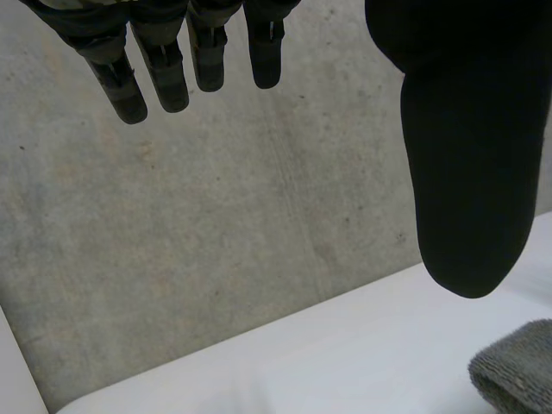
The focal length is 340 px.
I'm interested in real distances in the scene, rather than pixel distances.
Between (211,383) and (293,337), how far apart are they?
16.5 centimetres

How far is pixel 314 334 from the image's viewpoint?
624mm

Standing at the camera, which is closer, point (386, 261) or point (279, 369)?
point (279, 369)

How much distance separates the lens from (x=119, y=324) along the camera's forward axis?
648 millimetres

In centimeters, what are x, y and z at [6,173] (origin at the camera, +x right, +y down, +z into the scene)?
(-47.2, -6.3, 58.6)

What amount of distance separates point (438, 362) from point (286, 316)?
317mm

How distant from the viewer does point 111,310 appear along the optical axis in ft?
2.111

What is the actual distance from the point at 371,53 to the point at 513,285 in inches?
20.78

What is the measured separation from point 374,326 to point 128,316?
18.18 inches

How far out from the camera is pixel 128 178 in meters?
0.629

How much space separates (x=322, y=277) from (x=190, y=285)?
0.276 metres

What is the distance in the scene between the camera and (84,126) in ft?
1.986

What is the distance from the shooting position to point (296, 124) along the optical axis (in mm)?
690

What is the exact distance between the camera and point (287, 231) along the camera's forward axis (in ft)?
2.312

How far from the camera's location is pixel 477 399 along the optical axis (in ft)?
1.335

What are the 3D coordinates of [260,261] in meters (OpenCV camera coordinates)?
(-0.035, 0.107, 0.698)

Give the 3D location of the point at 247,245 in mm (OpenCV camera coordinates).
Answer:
(-59, 72, 690)

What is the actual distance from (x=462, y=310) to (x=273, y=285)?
0.350 m

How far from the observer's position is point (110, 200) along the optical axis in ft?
2.053
